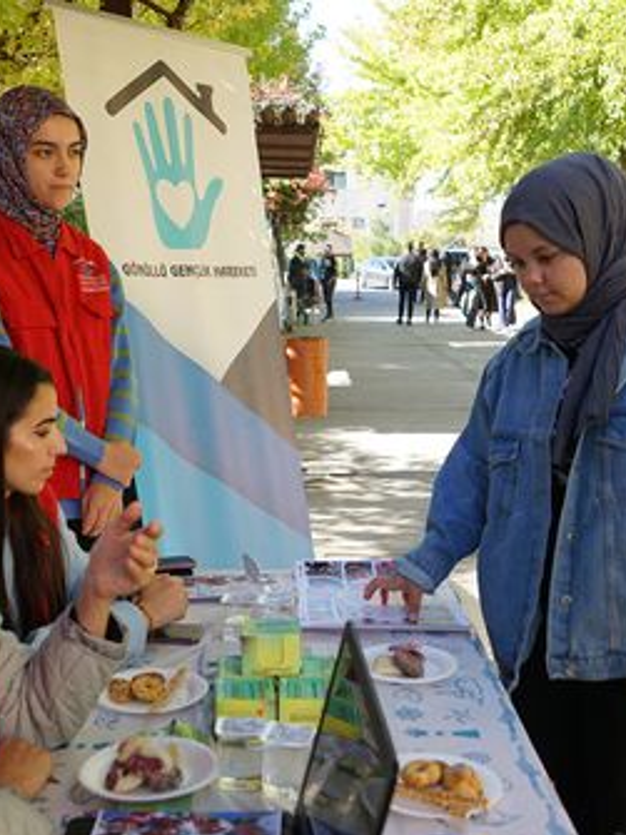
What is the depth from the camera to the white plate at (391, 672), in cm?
208.1
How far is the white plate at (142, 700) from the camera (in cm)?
193.8
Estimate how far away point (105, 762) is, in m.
1.621
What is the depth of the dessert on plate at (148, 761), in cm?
160.1
